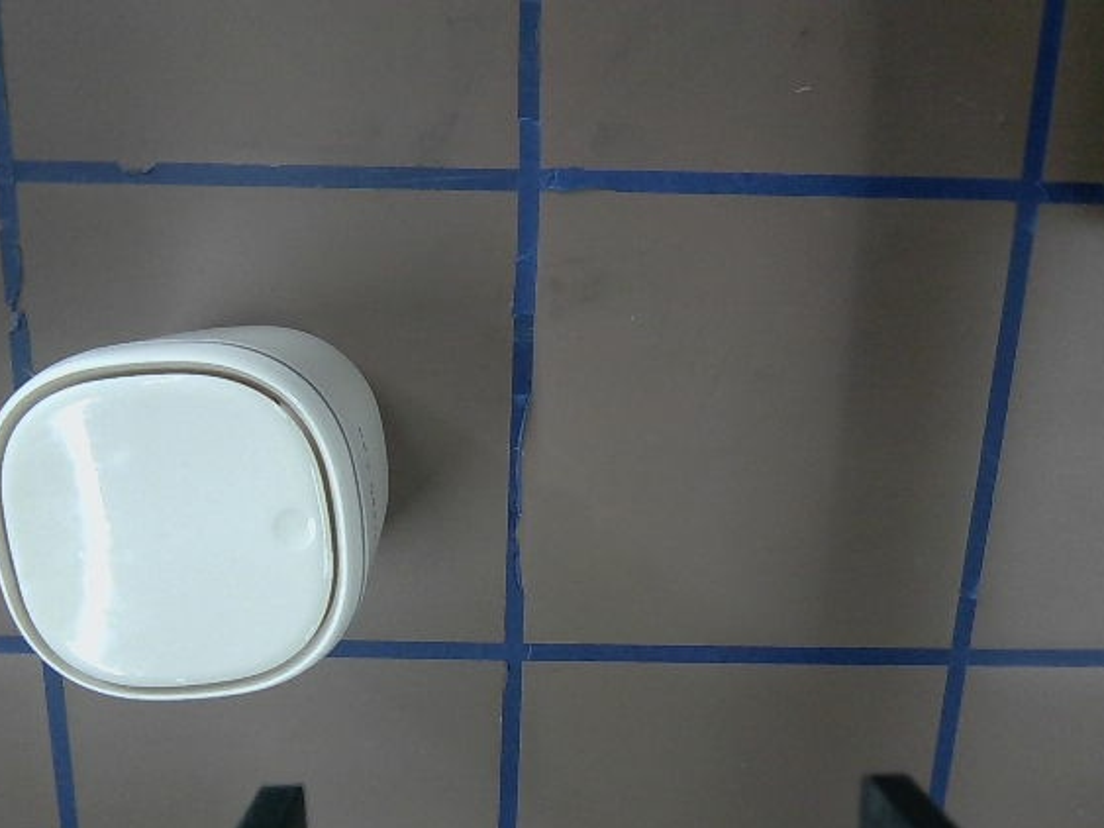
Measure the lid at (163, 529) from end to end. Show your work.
Real size ~ 11.5 cm
Edge pixels: (4, 546), (328, 513)
Size in the image = sqrt((328 - 4)**2 + (546 - 513)**2) = 326 px
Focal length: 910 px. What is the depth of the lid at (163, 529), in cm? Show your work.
Depth = focal length * real size / size in the image = 910 * 11.5 / 326 = 32.1 cm
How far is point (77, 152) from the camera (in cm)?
41.8
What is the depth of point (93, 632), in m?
0.329
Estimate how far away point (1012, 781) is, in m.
0.507
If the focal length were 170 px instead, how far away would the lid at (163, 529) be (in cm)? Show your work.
Depth = focal length * real size / size in the image = 170 * 11.5 / 326 = 6.0 cm
